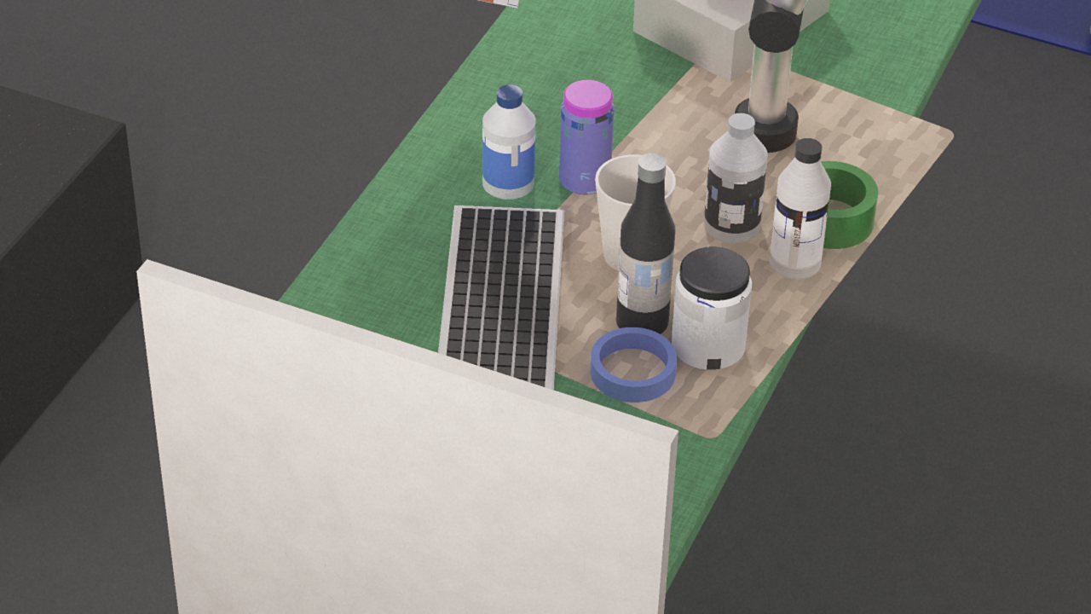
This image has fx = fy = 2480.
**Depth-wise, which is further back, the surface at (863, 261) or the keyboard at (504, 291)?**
surface at (863, 261)

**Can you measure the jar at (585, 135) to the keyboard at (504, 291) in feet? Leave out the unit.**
0.7

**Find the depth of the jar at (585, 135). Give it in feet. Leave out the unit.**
9.5

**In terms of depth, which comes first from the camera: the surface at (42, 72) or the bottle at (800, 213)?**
bottle at (800, 213)

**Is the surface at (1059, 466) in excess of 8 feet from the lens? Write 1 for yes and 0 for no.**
1

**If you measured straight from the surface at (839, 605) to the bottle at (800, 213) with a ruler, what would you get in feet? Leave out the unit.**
3.2

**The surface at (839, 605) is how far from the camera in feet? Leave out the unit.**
11.8

